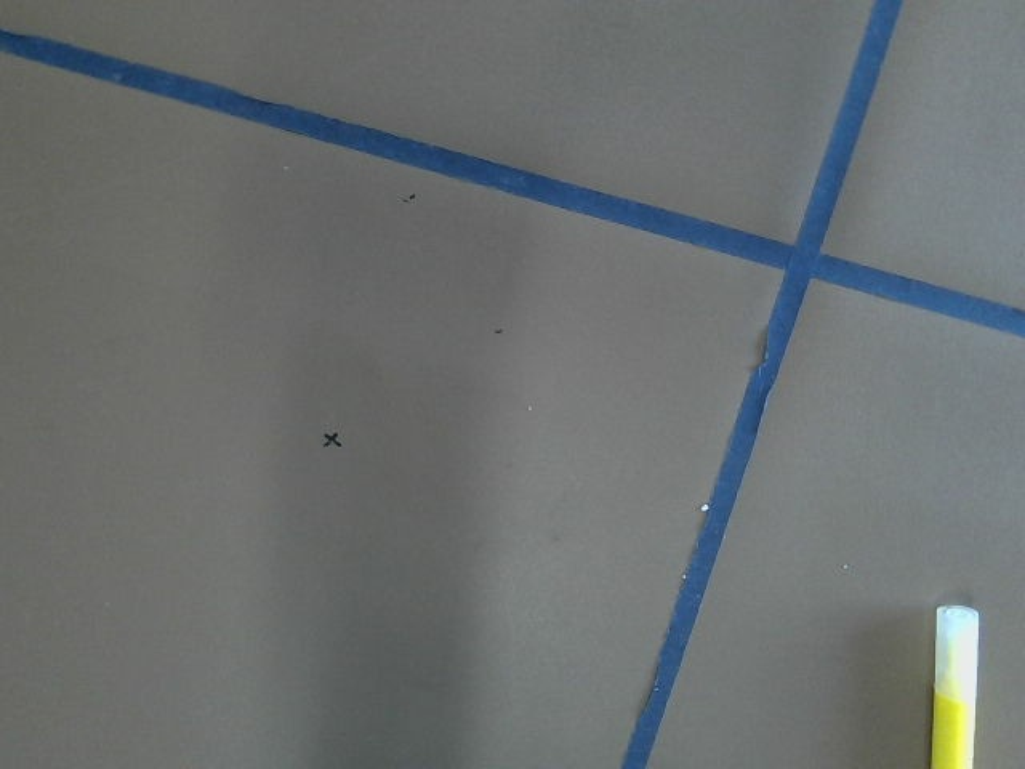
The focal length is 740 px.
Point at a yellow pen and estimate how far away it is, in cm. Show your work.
Location: (955, 620)
Edges: (934, 686), (975, 688)
Apparent span = √((975 − 934)² + (688 − 686)²) = 41 px
True span ≈ 1.6 cm
Depth = focal length × true span / apparent span = 740 × 1.6 / 41 = 28.9 cm
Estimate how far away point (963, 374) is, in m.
0.30
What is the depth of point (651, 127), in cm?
29.2
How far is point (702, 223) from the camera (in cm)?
29.5
